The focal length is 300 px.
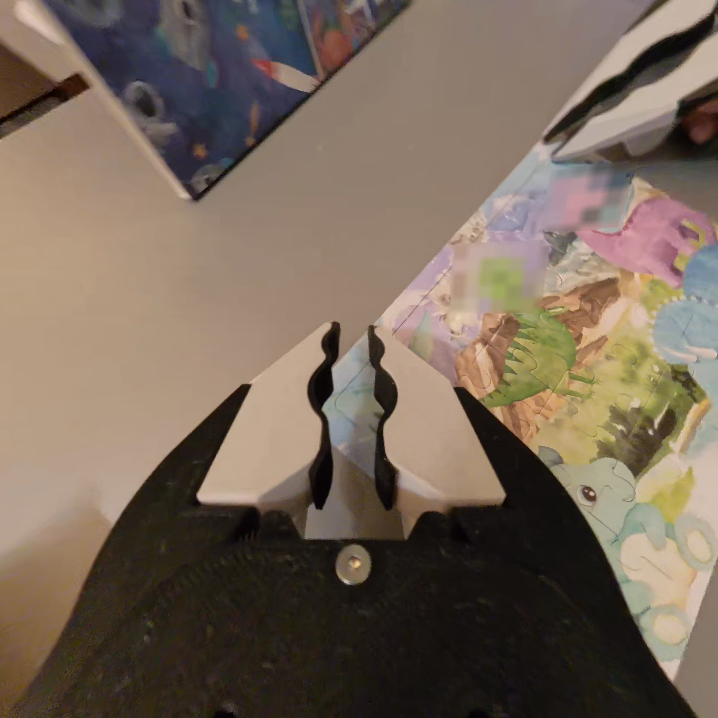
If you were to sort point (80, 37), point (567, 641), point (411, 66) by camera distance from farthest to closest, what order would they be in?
1. point (411, 66)
2. point (80, 37)
3. point (567, 641)

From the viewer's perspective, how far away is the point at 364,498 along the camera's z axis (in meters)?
0.155

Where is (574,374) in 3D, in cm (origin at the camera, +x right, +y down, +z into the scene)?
(13.0, 0.9, 18.2)

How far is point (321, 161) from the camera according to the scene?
0.726 ft

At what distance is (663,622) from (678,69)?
306 millimetres

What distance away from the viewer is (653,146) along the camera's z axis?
225mm

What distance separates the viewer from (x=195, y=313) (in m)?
0.180

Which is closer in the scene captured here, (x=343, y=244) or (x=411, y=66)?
(x=343, y=244)

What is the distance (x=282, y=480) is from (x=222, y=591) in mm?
23

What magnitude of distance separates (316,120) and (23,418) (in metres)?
0.268

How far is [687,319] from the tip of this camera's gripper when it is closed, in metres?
0.220

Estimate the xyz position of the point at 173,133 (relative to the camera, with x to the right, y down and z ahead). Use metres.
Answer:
(-0.108, -0.132, 0.176)

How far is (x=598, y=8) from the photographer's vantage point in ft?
0.984

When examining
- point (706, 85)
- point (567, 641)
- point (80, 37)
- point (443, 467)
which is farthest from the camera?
point (706, 85)

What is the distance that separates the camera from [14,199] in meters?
0.195

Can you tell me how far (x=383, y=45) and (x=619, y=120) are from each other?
20.2 centimetres

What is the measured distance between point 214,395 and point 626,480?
0.755 feet

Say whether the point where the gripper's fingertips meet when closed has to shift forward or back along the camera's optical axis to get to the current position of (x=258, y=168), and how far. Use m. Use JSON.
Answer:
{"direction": "forward", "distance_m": 0.063}

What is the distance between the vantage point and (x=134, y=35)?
0.484 feet

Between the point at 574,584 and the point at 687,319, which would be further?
the point at 687,319

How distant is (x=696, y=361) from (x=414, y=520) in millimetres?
232

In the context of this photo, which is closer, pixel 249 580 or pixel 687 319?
pixel 249 580

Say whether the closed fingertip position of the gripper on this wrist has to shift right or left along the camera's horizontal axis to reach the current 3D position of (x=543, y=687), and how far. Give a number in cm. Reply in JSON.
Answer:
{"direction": "right", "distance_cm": 2.4}

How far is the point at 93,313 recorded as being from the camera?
17.6 centimetres

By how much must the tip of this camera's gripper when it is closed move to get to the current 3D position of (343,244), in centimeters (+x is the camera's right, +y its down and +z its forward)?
(-1.0, -6.2, 4.8)

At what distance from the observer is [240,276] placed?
0.189 metres

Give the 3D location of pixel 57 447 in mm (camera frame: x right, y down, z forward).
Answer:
(-153, 45, 153)
